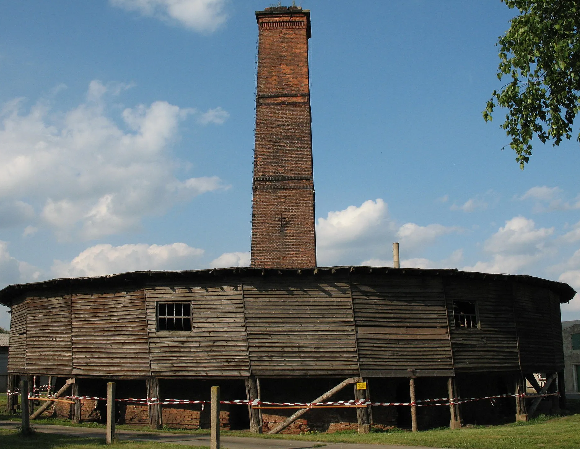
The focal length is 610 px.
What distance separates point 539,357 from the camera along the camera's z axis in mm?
21809

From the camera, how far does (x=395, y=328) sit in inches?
747

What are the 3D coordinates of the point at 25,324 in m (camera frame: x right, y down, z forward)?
(-10.08, 3.82, 23.19)

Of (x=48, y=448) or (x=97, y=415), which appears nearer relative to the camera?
(x=48, y=448)

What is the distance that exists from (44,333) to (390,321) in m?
12.4

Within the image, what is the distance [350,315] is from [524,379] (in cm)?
743

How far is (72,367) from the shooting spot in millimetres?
20709

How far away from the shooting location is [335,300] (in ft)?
61.7

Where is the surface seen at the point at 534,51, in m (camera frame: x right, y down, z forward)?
(4.87, -3.44, 12.12)

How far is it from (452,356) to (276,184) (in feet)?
30.2

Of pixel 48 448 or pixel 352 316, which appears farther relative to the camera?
pixel 352 316

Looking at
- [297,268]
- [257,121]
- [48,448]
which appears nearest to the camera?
[48,448]

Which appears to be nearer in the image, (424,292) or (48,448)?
(48,448)

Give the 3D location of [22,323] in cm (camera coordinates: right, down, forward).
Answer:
(-1047, 388, 2379)

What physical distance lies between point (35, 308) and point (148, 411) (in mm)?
6607

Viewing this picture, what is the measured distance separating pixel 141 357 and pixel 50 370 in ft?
14.7

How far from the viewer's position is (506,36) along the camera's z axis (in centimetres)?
1272

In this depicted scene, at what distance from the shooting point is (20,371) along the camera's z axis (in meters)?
23.4

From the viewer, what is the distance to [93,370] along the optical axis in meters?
20.2

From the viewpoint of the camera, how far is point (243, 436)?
16.5 metres

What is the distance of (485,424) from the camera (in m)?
21.1

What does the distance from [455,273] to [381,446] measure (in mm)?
7255

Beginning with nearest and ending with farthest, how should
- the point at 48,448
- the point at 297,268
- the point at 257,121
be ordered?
the point at 48,448
the point at 297,268
the point at 257,121
